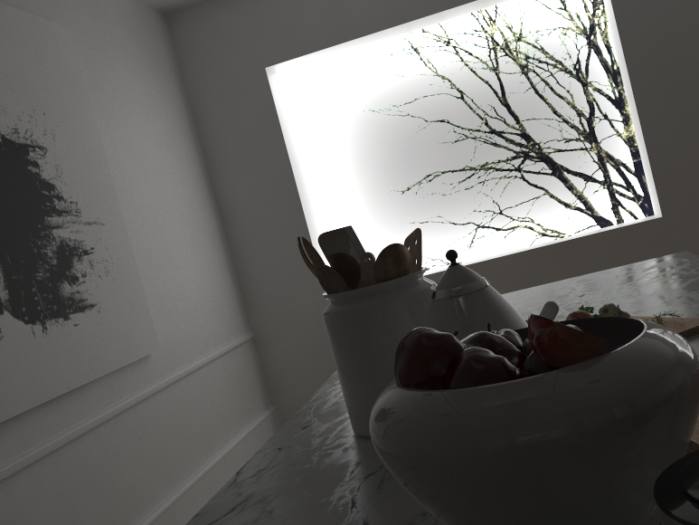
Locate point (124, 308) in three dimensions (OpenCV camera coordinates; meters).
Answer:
(-0.85, 0.17, 3.04)

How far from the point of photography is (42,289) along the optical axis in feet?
8.44

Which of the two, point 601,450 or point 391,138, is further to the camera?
point 391,138

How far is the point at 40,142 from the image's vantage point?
278 cm

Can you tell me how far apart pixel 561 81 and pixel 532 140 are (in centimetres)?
35

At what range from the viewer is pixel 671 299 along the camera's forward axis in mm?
1555

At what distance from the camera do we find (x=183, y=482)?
10.6ft

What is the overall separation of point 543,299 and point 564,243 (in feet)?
6.87

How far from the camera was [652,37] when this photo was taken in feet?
12.6

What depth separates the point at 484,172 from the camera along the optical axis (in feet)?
14.6

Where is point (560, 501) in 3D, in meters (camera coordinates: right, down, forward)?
(0.15, 0.17, 0.55)

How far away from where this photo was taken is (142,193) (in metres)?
3.52

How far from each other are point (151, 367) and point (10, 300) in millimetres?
887

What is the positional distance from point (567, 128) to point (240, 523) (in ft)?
12.5

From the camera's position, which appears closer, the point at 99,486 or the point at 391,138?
the point at 99,486

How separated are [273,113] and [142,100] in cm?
74

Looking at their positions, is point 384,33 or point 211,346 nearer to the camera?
point 211,346

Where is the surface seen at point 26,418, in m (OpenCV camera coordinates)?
(-0.97, 0.47, 2.40)

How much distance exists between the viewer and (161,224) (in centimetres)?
363

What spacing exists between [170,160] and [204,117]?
0.52 metres

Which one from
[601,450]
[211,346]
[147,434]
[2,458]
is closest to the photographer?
[601,450]

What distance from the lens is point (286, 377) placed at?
4.36 m

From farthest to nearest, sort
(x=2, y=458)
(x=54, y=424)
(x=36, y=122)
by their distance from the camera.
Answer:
(x=36, y=122)
(x=54, y=424)
(x=2, y=458)
